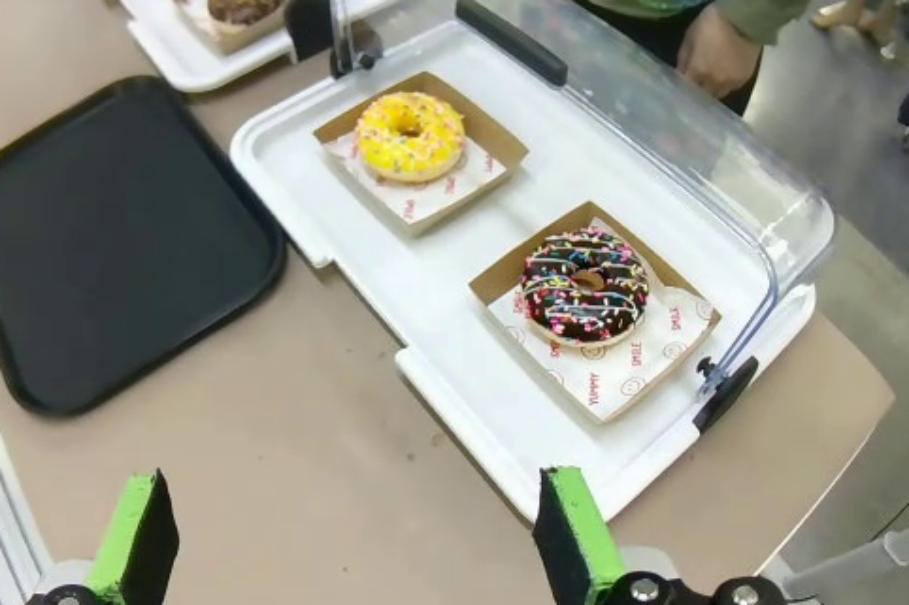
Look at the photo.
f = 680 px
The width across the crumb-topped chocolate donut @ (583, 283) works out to 9 centimetres.
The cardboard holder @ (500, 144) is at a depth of 58 centimetres.
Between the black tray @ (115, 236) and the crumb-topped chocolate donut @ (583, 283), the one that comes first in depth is the crumb-topped chocolate donut.
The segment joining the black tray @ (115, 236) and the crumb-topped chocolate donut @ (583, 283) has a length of 40 centimetres.
